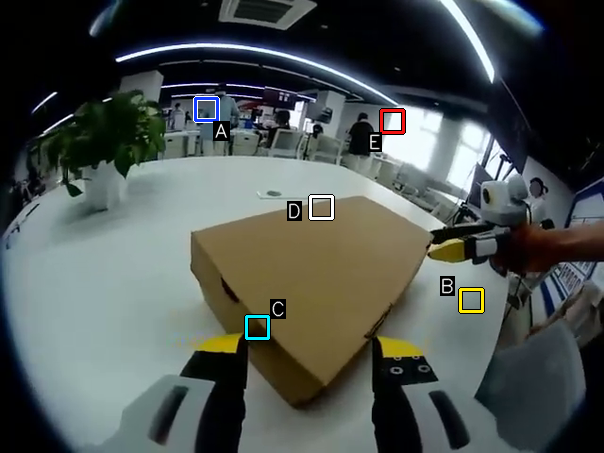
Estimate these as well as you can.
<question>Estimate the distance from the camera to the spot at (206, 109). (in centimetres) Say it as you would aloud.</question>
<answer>one hundred eighty-three centimetres</answer>
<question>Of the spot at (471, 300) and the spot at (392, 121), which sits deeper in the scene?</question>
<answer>the spot at (392, 121)</answer>
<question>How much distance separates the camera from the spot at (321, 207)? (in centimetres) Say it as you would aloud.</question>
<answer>twenty-four centimetres</answer>
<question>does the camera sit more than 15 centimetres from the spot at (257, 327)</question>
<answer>no</answer>
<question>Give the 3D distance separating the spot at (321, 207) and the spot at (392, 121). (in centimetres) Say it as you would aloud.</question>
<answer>five hundred twenty-nine centimetres</answer>
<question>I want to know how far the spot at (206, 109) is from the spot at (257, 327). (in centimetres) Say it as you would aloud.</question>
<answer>two hundred eighty-two centimetres</answer>
